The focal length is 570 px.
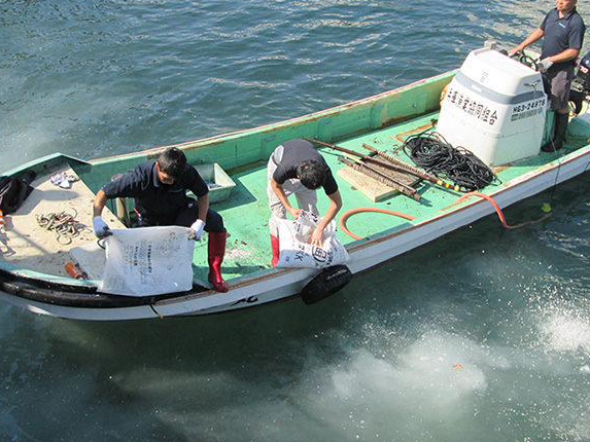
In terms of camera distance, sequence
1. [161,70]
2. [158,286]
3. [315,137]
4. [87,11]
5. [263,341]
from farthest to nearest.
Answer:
1. [87,11]
2. [161,70]
3. [315,137]
4. [263,341]
5. [158,286]

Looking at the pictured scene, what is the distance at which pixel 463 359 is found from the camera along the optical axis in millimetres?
6328

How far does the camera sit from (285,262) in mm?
5835

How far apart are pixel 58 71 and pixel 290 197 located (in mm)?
7403

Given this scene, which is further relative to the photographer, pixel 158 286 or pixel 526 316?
pixel 526 316

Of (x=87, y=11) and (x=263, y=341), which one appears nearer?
(x=263, y=341)

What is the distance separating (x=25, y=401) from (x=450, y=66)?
10.7 m

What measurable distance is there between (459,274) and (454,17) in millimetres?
9826

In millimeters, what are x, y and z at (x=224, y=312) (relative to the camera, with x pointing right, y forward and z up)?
(-801, 6521, -1055)

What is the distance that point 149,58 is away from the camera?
41.3ft

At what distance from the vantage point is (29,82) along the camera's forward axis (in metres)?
11.6

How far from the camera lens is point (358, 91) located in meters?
11.7

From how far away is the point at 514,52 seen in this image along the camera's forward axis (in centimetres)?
815

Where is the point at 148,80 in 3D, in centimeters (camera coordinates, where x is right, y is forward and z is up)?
(-304, 1180, 292)

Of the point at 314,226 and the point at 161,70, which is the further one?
the point at 161,70

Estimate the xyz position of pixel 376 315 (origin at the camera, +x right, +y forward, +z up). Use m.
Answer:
(0.98, 6.81, -1.13)

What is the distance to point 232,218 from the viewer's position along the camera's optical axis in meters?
7.15

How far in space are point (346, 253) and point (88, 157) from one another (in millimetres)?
5517

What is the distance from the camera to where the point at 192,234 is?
518 cm

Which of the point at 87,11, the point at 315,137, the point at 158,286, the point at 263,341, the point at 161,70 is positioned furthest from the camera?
the point at 87,11

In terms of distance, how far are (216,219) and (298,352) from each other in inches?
71.1

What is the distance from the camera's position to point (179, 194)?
17.8 feet

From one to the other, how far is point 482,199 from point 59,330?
17.7ft
